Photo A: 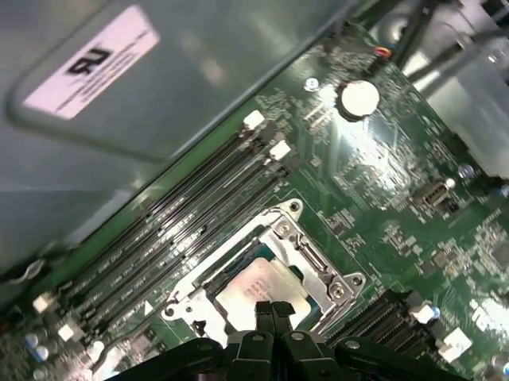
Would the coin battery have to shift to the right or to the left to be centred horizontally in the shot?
left
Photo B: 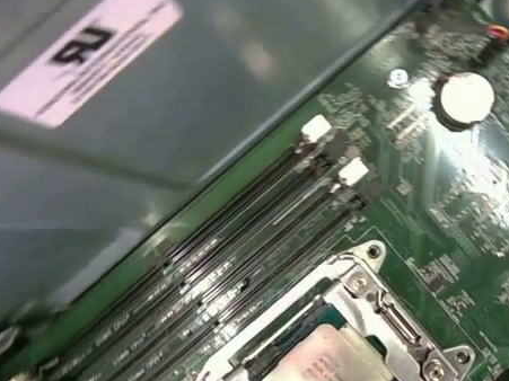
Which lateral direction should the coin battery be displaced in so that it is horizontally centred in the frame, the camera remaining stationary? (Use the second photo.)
left
